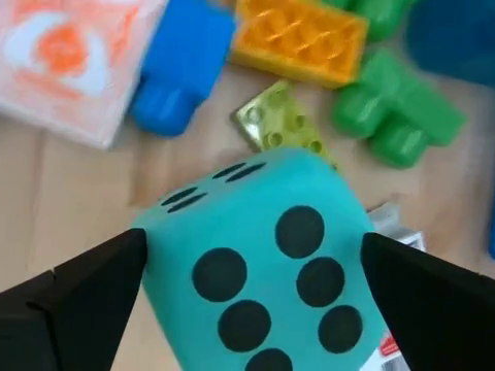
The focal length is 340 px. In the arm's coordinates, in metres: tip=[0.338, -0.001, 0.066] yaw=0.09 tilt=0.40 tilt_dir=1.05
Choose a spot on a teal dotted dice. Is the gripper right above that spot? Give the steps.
Teal dotted dice: at (264, 258)
Going straight down, the gripper lands at: (255, 244)
Gap right in the image ≈ 0.001 m
Gap up in the image ≈ -0.002 m
Image right, in the arm's axes = (cos(yaw), sin(yaw)) = (cos(0.09), sin(0.09)) = (0.996, 0.090)
Image up, in the arm's axes = (-sin(yaw), cos(yaw)) = (-0.090, 0.996)
Move = gap right × image right + gap up × image up = 0.001 × (0.996, 0.090) + (-0.002) × (-0.090, 0.996) = (0.001, -0.002) m
Target = tip + move = (0.338, -0.001) + (0.001, -0.002) = (0.339, -0.003) m
Length of the move = √(0.001² + (-0.002)²) = 0.002 m
Lined up (within 0.02 m)? 0.002 < 0.02, so yes
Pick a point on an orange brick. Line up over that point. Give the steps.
Orange brick: at (299, 41)
Going straight down, the gripper lands at: (255, 244)
Gap right in the image ≈ 0.040 m
Gap up in the image ≈ 0.088 m
Image right, in the arm's axes = (cos(yaw), sin(yaw)) = (cos(0.09), sin(0.09)) = (0.996, 0.090)
Image up, in the arm's axes = (-sin(yaw), cos(yaw)) = (-0.090, 0.996)
Move = gap right × image right + gap up × image up = 0.040 × (0.996, 0.090) + 0.088 × (-0.090, 0.996) = (0.032, 0.091) m
Target = tip + move = (0.338, -0.001) + (0.032, 0.091) = (0.370, 0.090) m
Length of the move = √(0.032² + 0.091²) = 0.096 m
Already lined up (within 0.02 m)? 0.096 ≥ 0.02, so no
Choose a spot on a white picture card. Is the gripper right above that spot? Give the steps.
White picture card: at (63, 57)
Going straight down, the gripper lands at: (255, 244)
Gap right in the image ≈ -0.068 m
Gap up in the image ≈ 0.073 m
Image right, in the arm's axes = (cos(yaw), sin(yaw)) = (cos(0.09), sin(0.09)) = (0.996, 0.090)
Image up, in the arm's axes = (-sin(yaw), cos(yaw)) = (-0.090, 0.996)
Move = gap right × image right + gap up × image up = -0.068 × (0.996, 0.090) + 0.073 × (-0.090, 0.996) = (-0.074, 0.067) m
Target = tip + move = (0.338, -0.001) + (-0.074, 0.067) = (0.264, 0.066) m
Length of the move = √((-0.074)² + 0.067²) = 0.100 m
Lined up (within 0.02 m)? 0.100 ≥ 0.02, so no
